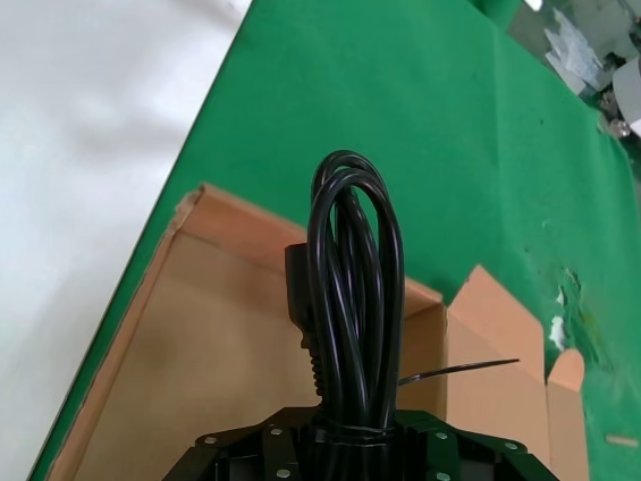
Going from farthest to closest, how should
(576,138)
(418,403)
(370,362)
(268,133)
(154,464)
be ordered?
1. (576,138)
2. (268,133)
3. (418,403)
4. (154,464)
5. (370,362)

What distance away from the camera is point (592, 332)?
0.457m

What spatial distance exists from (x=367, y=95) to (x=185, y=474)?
366 mm

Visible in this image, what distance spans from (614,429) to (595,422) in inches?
1.16

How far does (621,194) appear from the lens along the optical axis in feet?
2.025

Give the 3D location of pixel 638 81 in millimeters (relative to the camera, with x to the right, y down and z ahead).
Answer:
(1597, -802, 2184)

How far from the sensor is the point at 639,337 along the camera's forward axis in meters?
0.499

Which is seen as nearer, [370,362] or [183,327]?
[370,362]

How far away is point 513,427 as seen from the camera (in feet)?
1.063

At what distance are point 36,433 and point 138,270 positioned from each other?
0.296 ft

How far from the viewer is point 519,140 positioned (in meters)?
0.522

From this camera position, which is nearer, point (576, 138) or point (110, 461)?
point (110, 461)

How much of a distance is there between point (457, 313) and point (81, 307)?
228mm

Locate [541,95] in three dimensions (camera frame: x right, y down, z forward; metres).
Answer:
(0.302, -0.197, 0.597)

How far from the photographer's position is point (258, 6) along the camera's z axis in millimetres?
375

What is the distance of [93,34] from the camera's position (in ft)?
0.935

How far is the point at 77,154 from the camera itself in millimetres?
254

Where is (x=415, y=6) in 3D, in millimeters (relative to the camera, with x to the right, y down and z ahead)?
(110, -271, 508)

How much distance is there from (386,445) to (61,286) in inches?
7.28

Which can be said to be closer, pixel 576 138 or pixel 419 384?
pixel 419 384

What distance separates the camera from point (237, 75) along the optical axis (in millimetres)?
338

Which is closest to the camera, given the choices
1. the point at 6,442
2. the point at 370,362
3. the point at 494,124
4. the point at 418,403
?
the point at 370,362

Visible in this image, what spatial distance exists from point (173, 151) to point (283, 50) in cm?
14.8
